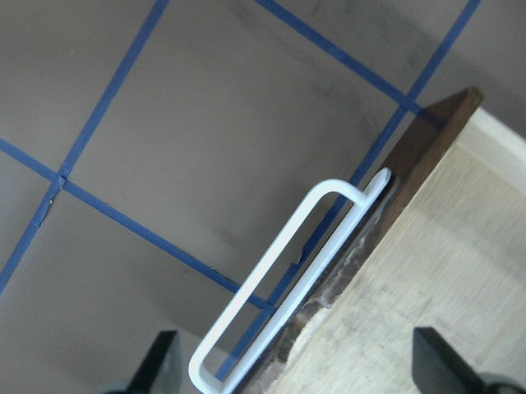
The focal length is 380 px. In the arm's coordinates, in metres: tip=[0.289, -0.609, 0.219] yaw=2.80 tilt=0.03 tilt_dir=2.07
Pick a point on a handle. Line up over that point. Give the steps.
Handle: at (201, 377)
Going straight down, the gripper lands at: (271, 229)
Offset right in the picture ≈ -0.053 m
Offset up in the picture ≈ -0.071 m
Picture right, in the arm's axes = (cos(yaw), sin(yaw)) = (cos(2.80), sin(2.80)) = (-0.942, 0.335)
Picture up, in the arm's axes = (-sin(yaw), cos(yaw)) = (-0.335, -0.942)
Move = offset right * picture right + offset up * picture up = -0.053 * (-0.942, 0.335) + (-0.071) * (-0.335, -0.942) = (0.074, 0.049) m
Target = tip + move = (0.289, -0.609) + (0.074, 0.049) = (0.363, -0.560) m
Length of the move = sqrt(0.074^2 + 0.049^2) = 0.089 m
Lined up before moving (within 0.02 m)? 0.089 >= 0.02, so no
